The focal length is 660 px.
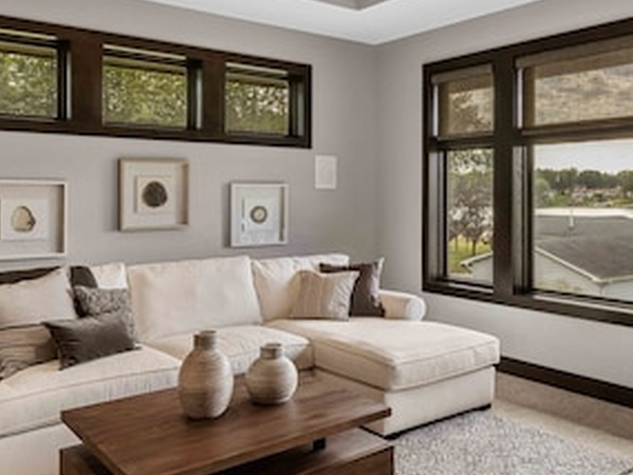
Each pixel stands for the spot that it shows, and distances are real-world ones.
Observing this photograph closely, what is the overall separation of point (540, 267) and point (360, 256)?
1.72 m

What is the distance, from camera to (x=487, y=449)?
133 inches

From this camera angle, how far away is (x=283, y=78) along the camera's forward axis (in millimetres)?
5548

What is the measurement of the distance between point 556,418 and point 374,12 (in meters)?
3.10

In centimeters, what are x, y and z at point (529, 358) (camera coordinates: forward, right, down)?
(461, 153, 86)

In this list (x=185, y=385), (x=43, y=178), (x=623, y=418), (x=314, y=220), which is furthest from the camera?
(x=314, y=220)

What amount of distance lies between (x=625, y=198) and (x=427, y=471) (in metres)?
2.25

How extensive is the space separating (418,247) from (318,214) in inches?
35.0

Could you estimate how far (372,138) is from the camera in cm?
590

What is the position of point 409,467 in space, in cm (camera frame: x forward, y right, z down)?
(322, 47, 110)

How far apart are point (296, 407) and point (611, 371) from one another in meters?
2.29

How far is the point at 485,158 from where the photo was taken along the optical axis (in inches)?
201

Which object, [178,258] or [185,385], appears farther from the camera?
[178,258]

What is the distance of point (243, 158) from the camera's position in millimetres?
5248

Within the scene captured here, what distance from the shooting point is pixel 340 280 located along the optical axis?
4.48 m

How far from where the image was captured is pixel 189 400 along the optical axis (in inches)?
106

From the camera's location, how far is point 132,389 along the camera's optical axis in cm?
336

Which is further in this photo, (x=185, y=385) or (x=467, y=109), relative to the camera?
(x=467, y=109)

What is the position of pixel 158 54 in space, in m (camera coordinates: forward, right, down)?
(4.87, -1.10, -1.32)

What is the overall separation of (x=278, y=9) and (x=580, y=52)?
85.9 inches

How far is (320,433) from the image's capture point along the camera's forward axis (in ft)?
8.43

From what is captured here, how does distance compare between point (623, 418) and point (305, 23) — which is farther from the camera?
point (305, 23)

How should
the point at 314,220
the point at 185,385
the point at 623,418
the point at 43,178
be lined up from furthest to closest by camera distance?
1. the point at 314,220
2. the point at 43,178
3. the point at 623,418
4. the point at 185,385
